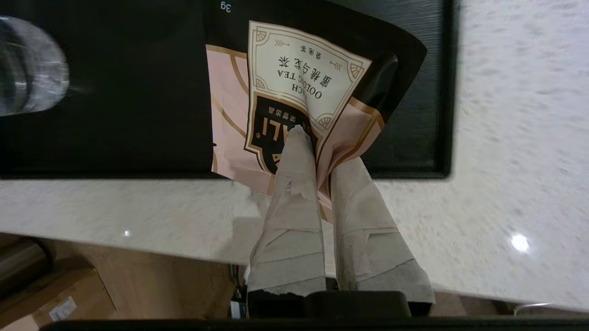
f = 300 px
Input: Depth estimate for the spot at (142, 179), please. Measure in cm.
Output: 24.1 centimetres
Input: How far from the camera would you say the spot at (97, 125) is, in cm?
Output: 23.3 centimetres
Input: Where along the depth axis is the spot at (551, 240), counting from the camera, in cm?
Output: 16.5 centimetres
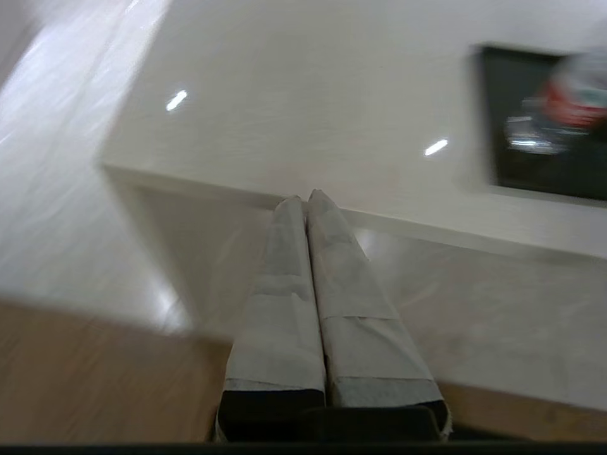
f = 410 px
Input: Depth estimate for the spot at (83, 260), please. Measure in cm.
Output: 114.6 centimetres
Input: How far from the camera would you say the spot at (63, 184) is, in cm?
Output: 116.6 centimetres
Input: Where along the depth axis is the spot at (14, 213), counting from the camera, in cm?
Output: 112.1 centimetres
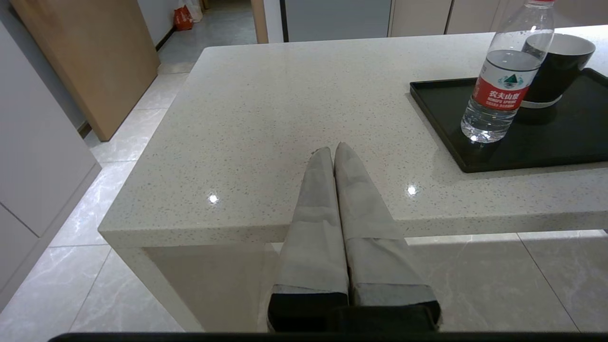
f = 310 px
Input: Depth estimate for the spot at (85, 250), please. Measure in cm.
Output: 112.5 centimetres
Input: How far from the camera would you say the spot at (453, 174) is, in cm?
Output: 41.9 centimetres
Input: Where along the depth axis is the spot at (354, 77), counting from the camera, in cm?
Output: 63.3 centimetres
